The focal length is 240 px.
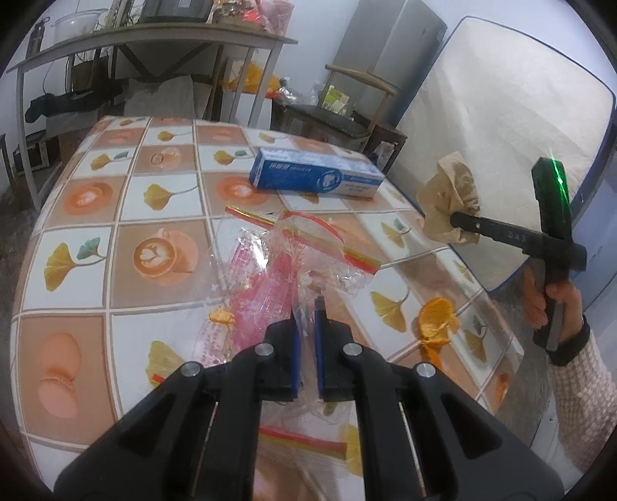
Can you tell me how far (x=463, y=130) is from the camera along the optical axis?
1.27 meters

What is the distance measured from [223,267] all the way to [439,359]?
221 mm

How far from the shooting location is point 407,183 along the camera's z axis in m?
1.71

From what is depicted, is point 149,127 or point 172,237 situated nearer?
point 172,237

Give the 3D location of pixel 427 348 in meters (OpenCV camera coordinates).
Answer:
(0.113, 0.097, 0.197)

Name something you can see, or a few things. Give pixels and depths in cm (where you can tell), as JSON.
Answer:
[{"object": "green light", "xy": [558, 178]}, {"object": "shiny counter", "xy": [162, 200], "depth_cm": 22.5}]

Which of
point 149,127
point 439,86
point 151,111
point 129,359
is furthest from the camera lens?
point 439,86

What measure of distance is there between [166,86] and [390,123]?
1747 mm

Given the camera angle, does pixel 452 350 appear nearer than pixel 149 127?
Yes

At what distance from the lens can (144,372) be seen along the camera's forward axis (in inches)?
4.33

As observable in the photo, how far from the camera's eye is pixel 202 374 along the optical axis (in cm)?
6.7

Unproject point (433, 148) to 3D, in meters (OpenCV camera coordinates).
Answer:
(0.914, -0.734, 1.490)

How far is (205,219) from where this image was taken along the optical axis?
22.8 centimetres

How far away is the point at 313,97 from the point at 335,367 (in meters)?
2.34

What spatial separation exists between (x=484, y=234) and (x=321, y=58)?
7.554ft

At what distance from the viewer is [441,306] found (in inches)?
8.23

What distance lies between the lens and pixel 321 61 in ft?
5.72

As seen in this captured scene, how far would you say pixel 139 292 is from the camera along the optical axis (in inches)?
5.81
